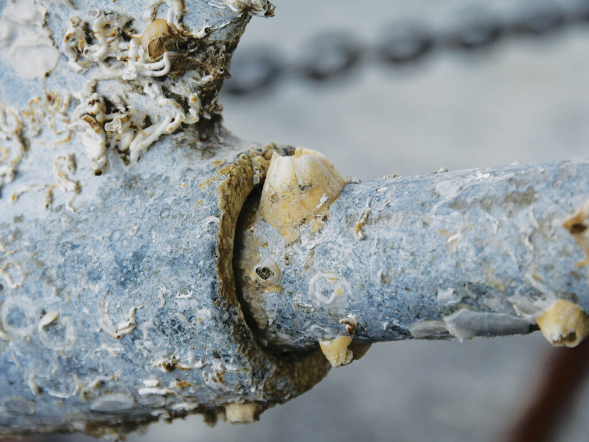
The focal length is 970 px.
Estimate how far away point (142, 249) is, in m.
0.195
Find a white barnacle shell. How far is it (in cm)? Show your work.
Position in the image: (298, 191)
Opposite edges: (276, 227), (322, 155)
Size in pixels = sqrt((322 - 276)^2 + (227 - 155)^2) = 85 px
Actual size ≈ 1.7 cm
Distance from the camera = focal length * actual size / size in pixels = 970 * 1.7 / 85 = 19.4 cm
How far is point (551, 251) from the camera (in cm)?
16.6
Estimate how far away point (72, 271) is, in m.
0.200
